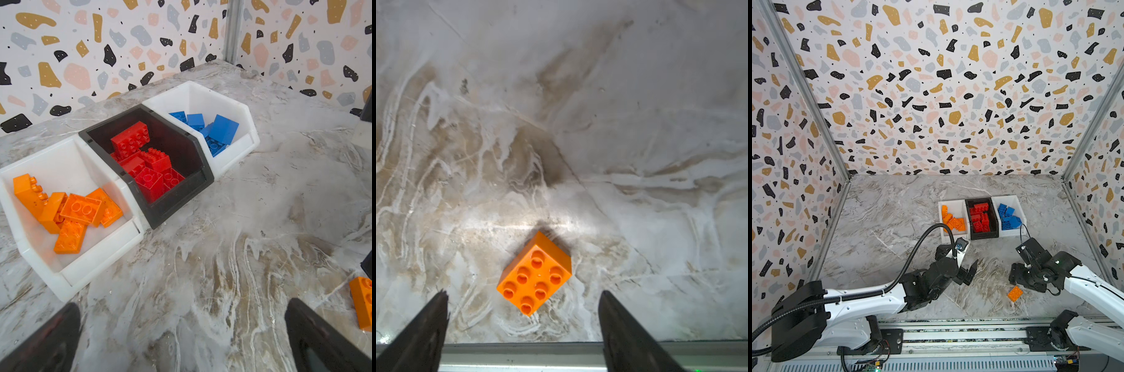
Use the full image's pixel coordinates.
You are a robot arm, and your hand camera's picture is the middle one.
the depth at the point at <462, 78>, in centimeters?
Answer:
Looks like 12.8 cm.
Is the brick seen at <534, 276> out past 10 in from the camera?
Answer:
No
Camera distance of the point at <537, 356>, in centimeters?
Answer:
Its depth is about 18.5 cm.
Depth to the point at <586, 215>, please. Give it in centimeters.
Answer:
Roughly 15.2 cm from the viewpoint.
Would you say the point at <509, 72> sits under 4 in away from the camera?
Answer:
No
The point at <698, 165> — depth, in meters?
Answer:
Somewhere near 0.144 m.
